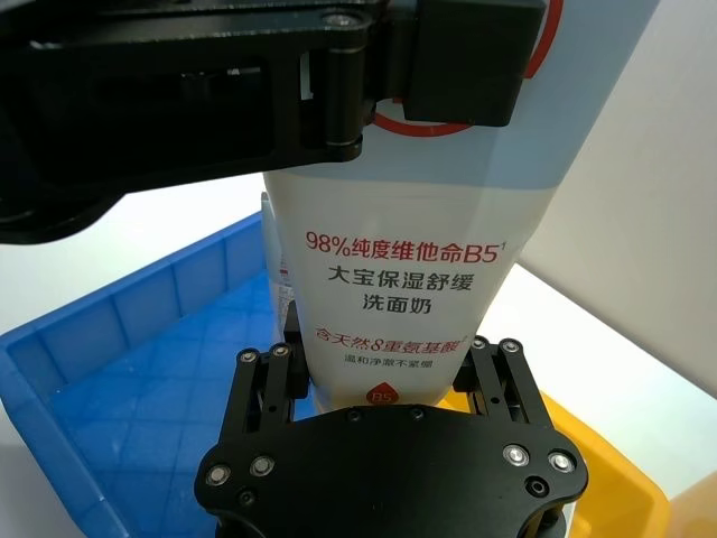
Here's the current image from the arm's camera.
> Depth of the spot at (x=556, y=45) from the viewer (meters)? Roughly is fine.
0.07 meters
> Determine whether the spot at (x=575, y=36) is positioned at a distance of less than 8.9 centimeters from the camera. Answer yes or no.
yes
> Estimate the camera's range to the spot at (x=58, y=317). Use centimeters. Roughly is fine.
28 centimeters
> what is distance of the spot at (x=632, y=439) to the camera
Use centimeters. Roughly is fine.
36 centimeters
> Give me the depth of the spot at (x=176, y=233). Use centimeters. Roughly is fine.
44 centimeters
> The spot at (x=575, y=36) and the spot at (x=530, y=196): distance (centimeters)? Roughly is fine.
3 centimeters
